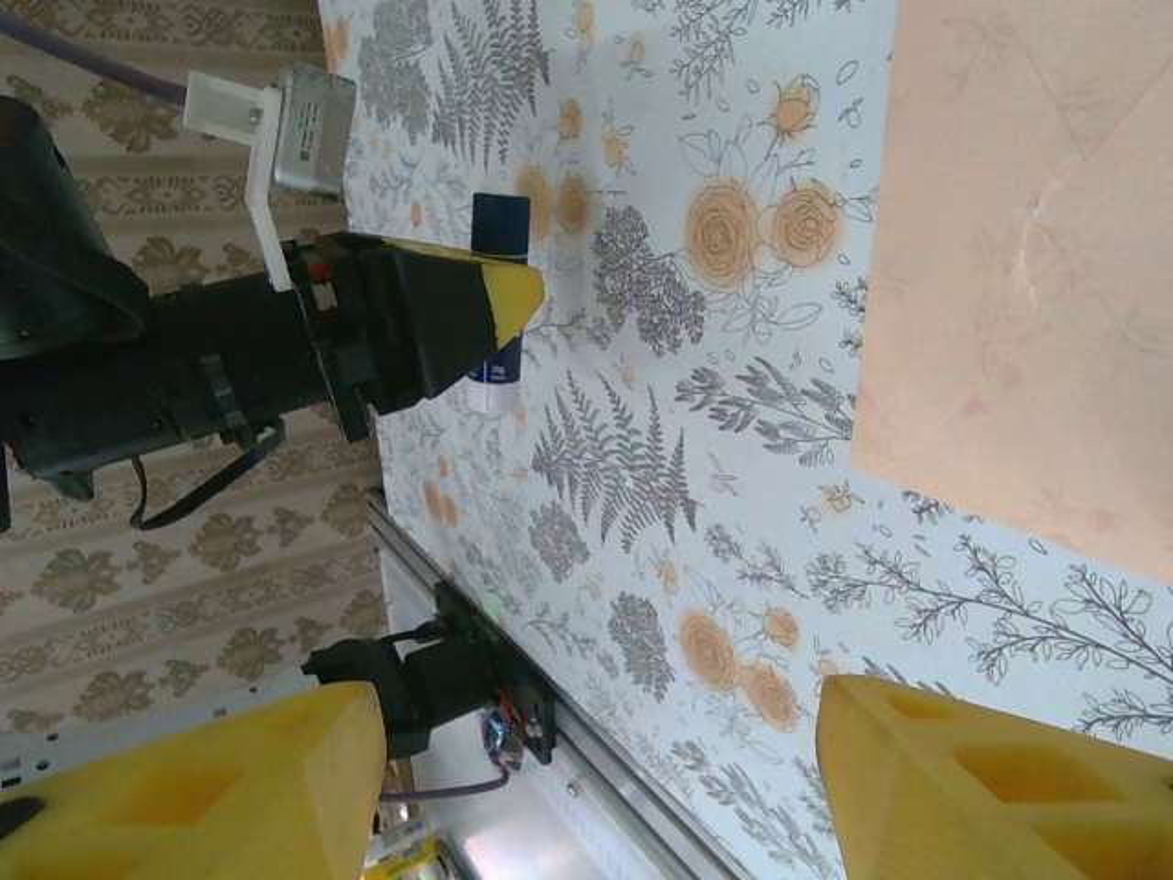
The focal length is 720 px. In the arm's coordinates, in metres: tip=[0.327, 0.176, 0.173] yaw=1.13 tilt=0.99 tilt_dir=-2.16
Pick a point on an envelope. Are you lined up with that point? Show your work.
Envelope: at (1027, 257)
Going straight down, the gripper lands at: (1129, 464)
Offset right in the image ≈ -0.032 m
Offset up in the image ≈ 0.049 m
Image right, in the arm's axes = (cos(yaw), sin(yaw)) = (cos(1.13), sin(1.13)) = (0.427, 0.904)
Image up, in the arm's axes = (-sin(yaw), cos(yaw)) = (-0.904, 0.427)
Move = offset right * image right + offset up * image up = -0.032 * (0.427, 0.904) + 0.049 * (-0.904, 0.427) = (-0.058, -0.008) m
Goal = tip + move = (0.327, 0.176) + (-0.058, -0.008) = (0.269, 0.168) m
Length of the move = sqrt((-0.058)^2 + (-0.008)^2) = 0.059 m
Lined up (within 0.02 m)? 0.059 >= 0.02, so no
